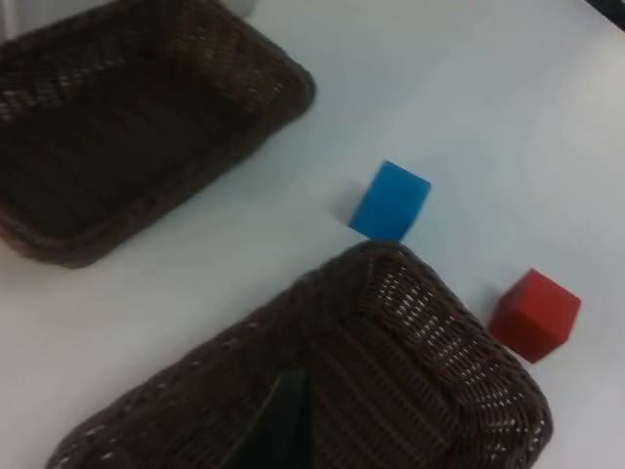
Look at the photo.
Q: What depth does the camera see the red cube @ (536, 313) at?
A: 18 centimetres
B: 48 centimetres
C: 30 centimetres
D: 11 centimetres
A: B
Q: So how far away from us is the blue cube @ (392, 200) in this picture?
A: 51 centimetres
B: 27 centimetres
C: 14 centimetres
D: 8 centimetres
A: A
Q: For this image, determine the depth of the spot at pixel (427, 320).
A: 22 centimetres
B: 45 centimetres
C: 195 centimetres
D: 94 centimetres
A: B
Q: What's the 3D distance the spot at pixel (536, 230) to the blue cube @ (392, 200)?
A: 19 centimetres
B: 30 centimetres
A: A
Q: Find which of the spot at pixel (538, 124) and the spot at pixel (536, 230) lies farther from the camera.
A: the spot at pixel (536, 230)
B: the spot at pixel (538, 124)
A: B
Q: I want to know how far the red cube @ (536, 313) is from the spot at pixel (273, 404).
A: 42 centimetres
B: 20 centimetres
C: 92 centimetres
D: 9 centimetres
A: A
Q: Would you say the spot at pixel (170, 42) or the spot at pixel (104, 170) is farther from the camera?
A: the spot at pixel (104, 170)
B: the spot at pixel (170, 42)
A: B
